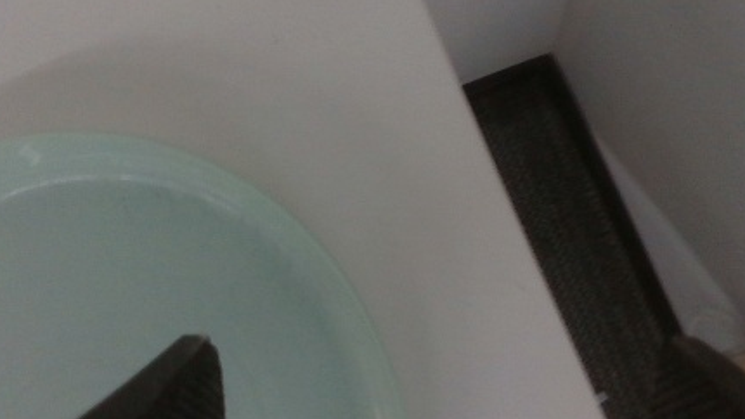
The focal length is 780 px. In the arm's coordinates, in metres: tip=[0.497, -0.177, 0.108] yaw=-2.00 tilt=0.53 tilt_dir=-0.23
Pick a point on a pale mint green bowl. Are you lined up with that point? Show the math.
Pale mint green bowl: at (75, 246)
Going straight down, the gripper lands at: (457, 363)
Error right in the picture ≈ -0.112 m
Error up in the picture ≈ 0.033 m
Picture right, in the arm's axes = (cos(yaw), sin(yaw)) = (cos(-2.00), sin(-2.00)) = (-0.416, -0.909)
Picture up, in the arm's axes = (-sin(yaw), cos(yaw)) = (0.909, -0.416)
Move = error right × picture right + error up × picture up = -0.112 × (-0.416, -0.909) + 0.033 × (0.909, -0.416) = (0.077, 0.088) m
New position = tip + move = (0.497, -0.177) + (0.077, 0.088) = (0.574, -0.089) m
Distance to move = √(0.077² + 0.088²) = 0.117 m
Lined up (within 0.02 m)? 0.117 ≥ 0.02, so no
